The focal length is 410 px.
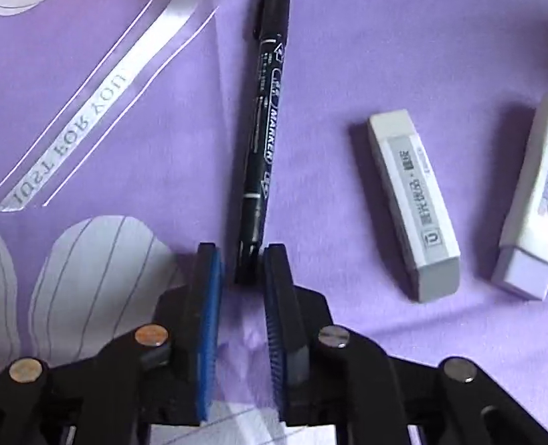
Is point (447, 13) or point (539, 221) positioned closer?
point (539, 221)

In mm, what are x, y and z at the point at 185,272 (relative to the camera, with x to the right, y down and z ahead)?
(-28, 17, 131)

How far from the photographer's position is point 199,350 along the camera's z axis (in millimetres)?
79

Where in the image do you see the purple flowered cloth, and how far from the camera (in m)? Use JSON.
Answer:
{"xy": [410, 17], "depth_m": 0.153}

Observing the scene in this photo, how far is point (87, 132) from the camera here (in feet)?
0.491

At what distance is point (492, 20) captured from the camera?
15.1cm

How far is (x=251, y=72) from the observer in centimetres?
15.1

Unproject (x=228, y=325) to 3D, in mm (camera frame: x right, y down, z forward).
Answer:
(-14, 33, 127)

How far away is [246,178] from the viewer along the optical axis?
13.3 centimetres

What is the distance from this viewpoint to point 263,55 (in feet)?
0.468

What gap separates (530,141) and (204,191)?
0.119 meters

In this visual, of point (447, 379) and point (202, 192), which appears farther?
point (202, 192)

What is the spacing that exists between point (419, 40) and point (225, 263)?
0.117m

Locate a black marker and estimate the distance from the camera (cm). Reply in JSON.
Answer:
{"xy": [265, 124], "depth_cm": 13.6}

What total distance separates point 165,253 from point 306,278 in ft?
0.154

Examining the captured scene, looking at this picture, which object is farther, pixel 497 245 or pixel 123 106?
pixel 123 106

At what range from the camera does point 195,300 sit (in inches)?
3.80

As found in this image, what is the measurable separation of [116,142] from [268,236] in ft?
0.226

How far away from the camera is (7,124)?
15.5 cm
